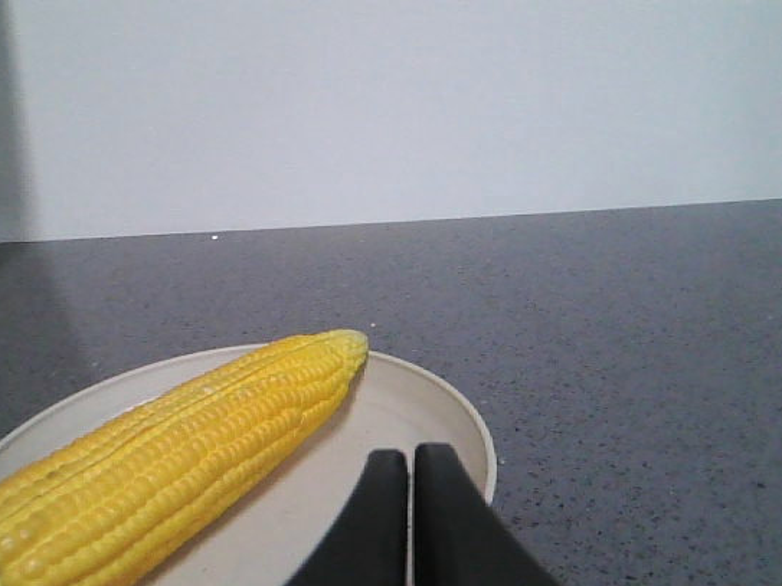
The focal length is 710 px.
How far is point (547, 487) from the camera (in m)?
0.283
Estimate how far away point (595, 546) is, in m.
0.253
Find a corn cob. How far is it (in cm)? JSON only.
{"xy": [79, 524], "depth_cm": 21.4}
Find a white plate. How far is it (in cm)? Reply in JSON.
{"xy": [232, 568], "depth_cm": 24.2}
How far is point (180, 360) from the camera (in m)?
0.344
